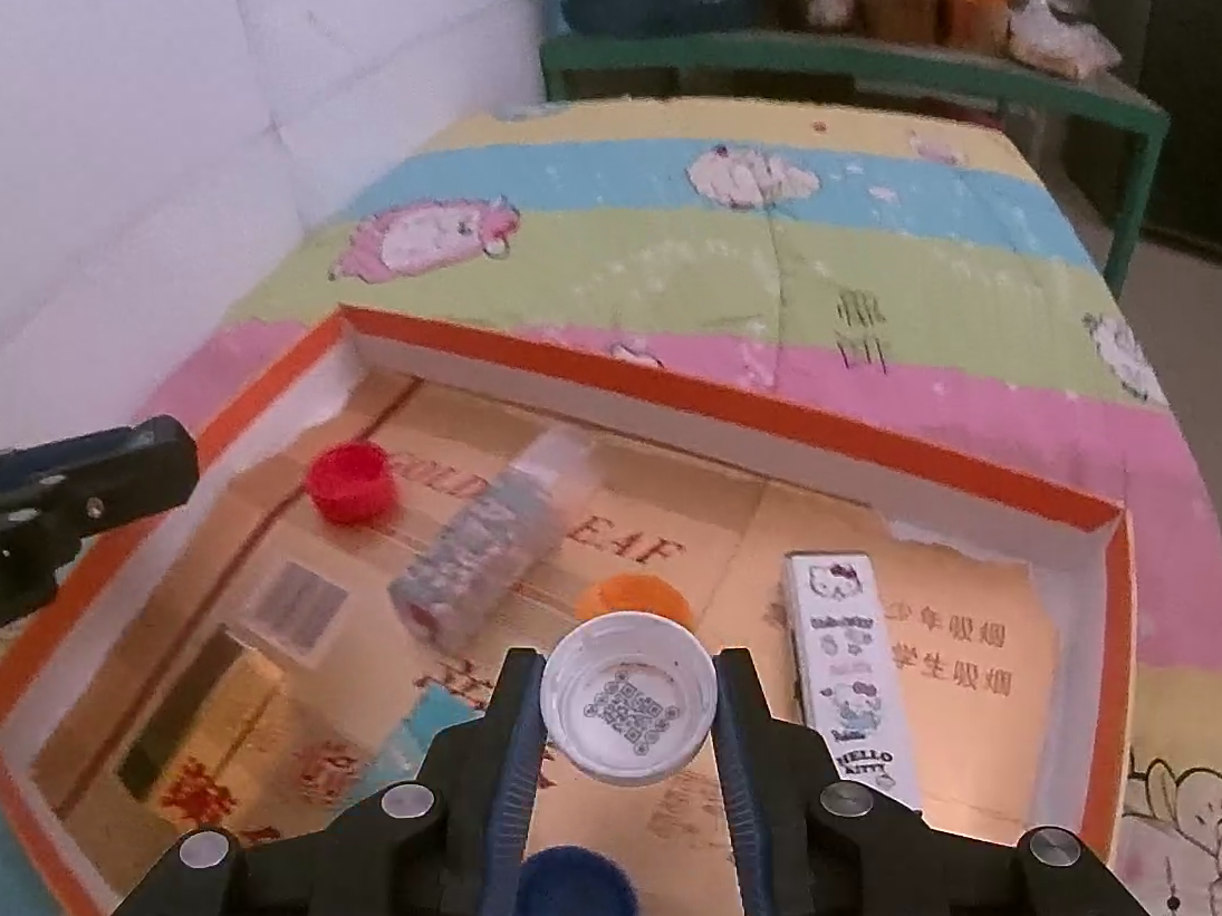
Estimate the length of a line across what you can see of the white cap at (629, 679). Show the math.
Actual size: about 3.1 cm
Endpoints: (629, 611), (629, 786)
Apparent size = 786 - 611 = 175 px
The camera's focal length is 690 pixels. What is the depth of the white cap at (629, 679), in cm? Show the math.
Depth = focal length * actual size / apparent size = 690 * 3.1 / 175 = 12.2 cm
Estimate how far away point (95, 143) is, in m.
0.235
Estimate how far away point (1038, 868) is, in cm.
6.1
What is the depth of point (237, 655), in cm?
16.4
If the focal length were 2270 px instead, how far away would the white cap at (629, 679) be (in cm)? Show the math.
Depth = focal length * actual size / apparent size = 2270 * 3.1 / 175 = 40.2 cm
